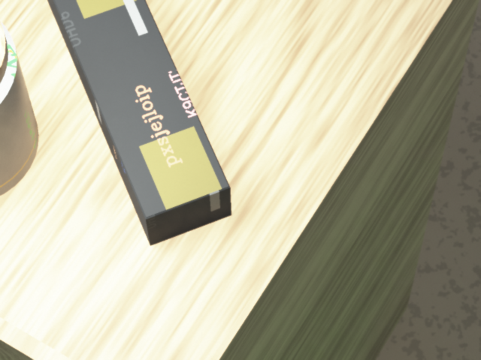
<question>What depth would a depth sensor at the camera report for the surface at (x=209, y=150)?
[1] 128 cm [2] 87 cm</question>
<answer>2</answer>
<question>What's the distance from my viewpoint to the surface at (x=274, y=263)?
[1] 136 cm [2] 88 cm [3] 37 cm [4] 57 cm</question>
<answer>2</answer>
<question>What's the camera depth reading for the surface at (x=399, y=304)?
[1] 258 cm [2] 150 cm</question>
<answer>2</answer>
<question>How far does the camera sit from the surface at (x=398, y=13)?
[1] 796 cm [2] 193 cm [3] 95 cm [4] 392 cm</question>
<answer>3</answer>
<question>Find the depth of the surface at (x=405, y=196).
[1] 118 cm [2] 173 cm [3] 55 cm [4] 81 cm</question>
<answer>1</answer>
